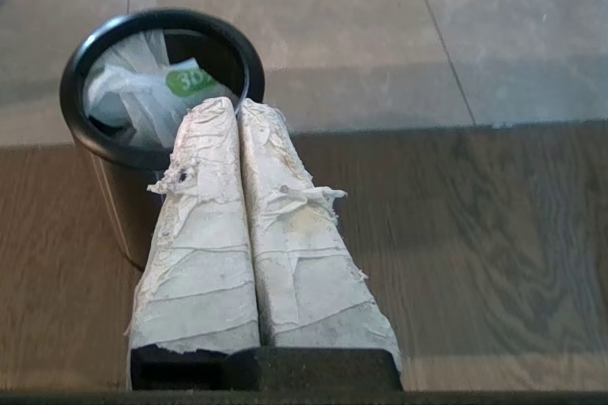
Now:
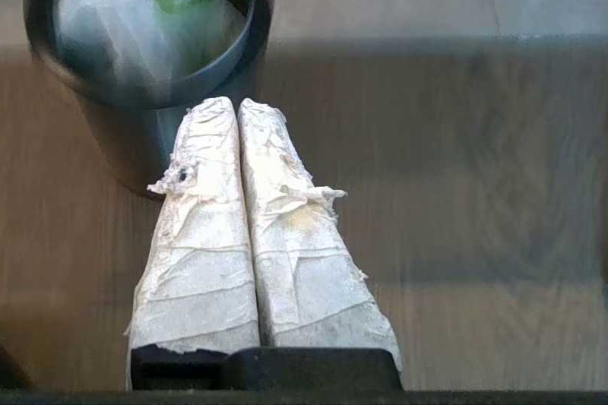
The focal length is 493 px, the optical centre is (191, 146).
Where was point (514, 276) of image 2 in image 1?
[522, 348]
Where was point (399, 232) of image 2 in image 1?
[403, 307]
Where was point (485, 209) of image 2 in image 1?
[484, 282]
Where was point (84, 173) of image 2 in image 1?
[100, 257]
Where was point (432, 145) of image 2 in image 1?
[426, 223]
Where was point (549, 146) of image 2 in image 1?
[536, 220]
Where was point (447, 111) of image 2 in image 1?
[435, 191]
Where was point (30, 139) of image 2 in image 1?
[51, 226]
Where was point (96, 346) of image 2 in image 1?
out of view
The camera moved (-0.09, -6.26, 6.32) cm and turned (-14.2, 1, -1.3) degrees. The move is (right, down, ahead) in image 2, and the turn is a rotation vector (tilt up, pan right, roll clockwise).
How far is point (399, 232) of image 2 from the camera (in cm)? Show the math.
Match in image 1: (403, 307)
Lens distortion: small
Without the rotation = (403, 307) rotated by (14.2, -1, 1.3) degrees = (381, 183)
Disparity in y = 183 - 232 = -49 px
Pixels from centre = 183 - 146 = 37 px
Depth = (focal length * move down - pixels from centre * move ahead) / disparity = (493 * (-6.26) - 37 * 6.32) / (-49) = (-3086.18 - 233.84) / (-49) = -3320.02 / (-49) = 67.8 cm
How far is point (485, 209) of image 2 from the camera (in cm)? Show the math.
Match in image 1: (484, 282)
Lens distortion: small
Without the rotation = (484, 282) rotated by (14.2, -1, 1.3) degrees = (460, 162)
Disparity in y = 162 - 209 = -47 px
Pixels from centre = 162 - 146 = 16 px
Depth = (focal length * move down - pixels from centre * move ahead) / disparity = (493 * (-6.26) - 16 * 6.32) / (-47) = (-3086.18 - 101.12) / (-47) = -3187.3 / (-47) = 67.8 cm
